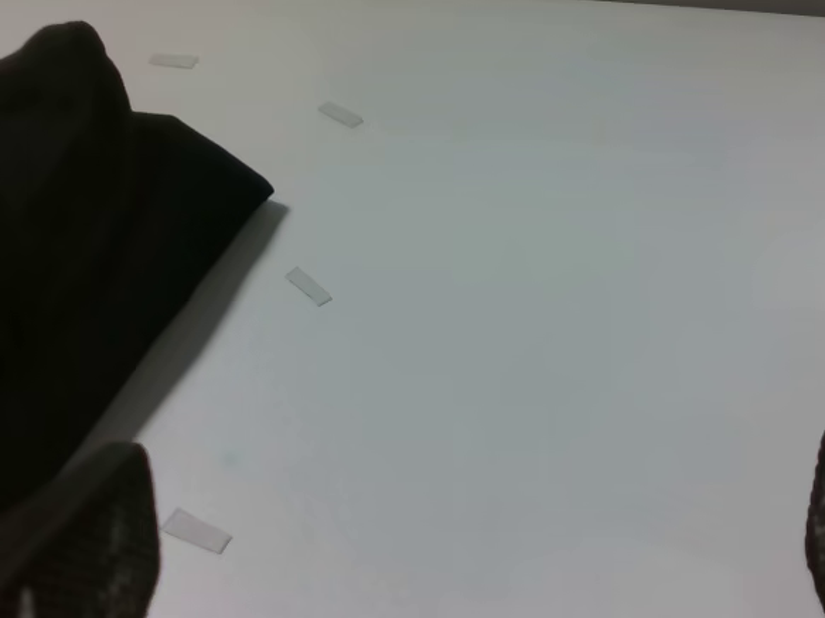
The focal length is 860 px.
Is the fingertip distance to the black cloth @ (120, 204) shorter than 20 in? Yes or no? yes
